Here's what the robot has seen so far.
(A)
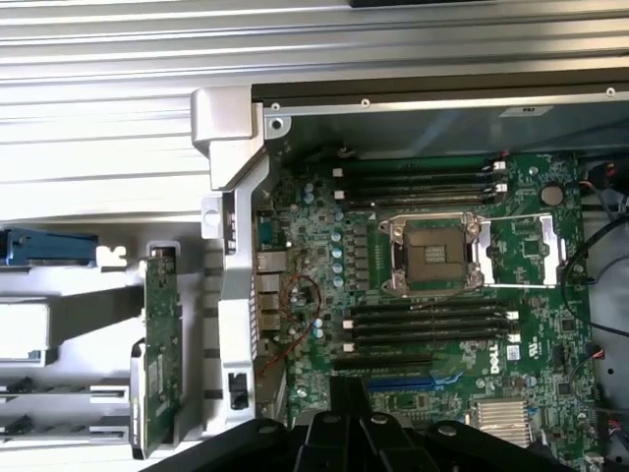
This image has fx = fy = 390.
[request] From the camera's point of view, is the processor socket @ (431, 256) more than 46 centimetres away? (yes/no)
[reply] No.
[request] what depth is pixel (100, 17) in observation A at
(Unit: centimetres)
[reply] 39.2
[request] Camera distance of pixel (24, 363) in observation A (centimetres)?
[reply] 36.1
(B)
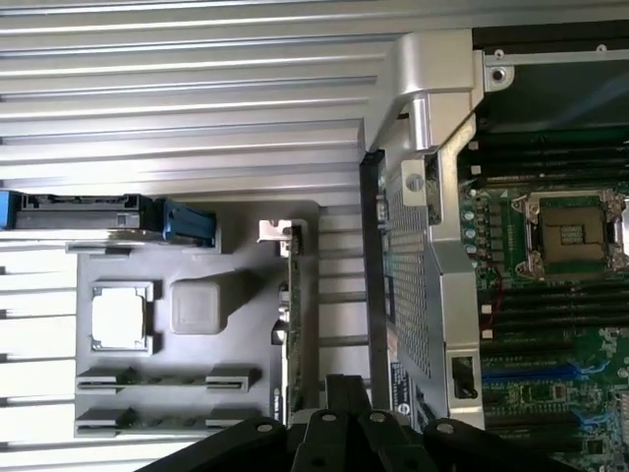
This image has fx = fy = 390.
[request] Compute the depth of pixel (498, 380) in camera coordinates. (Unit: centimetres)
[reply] 33.1
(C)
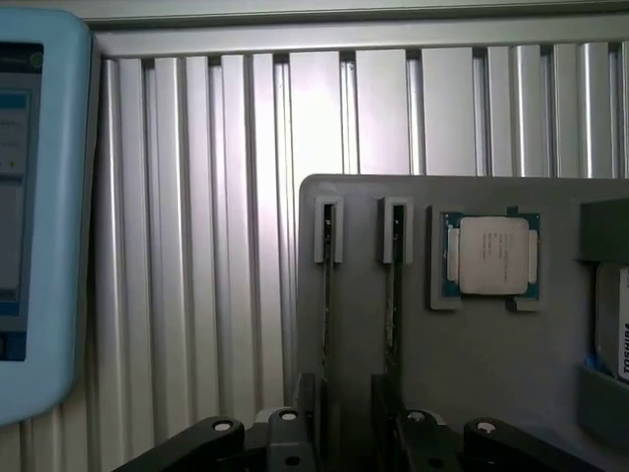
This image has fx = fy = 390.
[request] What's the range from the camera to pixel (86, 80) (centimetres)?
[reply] 20.5
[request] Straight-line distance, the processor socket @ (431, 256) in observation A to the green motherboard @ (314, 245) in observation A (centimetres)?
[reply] 11.0
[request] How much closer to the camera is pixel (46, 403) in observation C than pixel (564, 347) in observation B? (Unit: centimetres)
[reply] 13.7
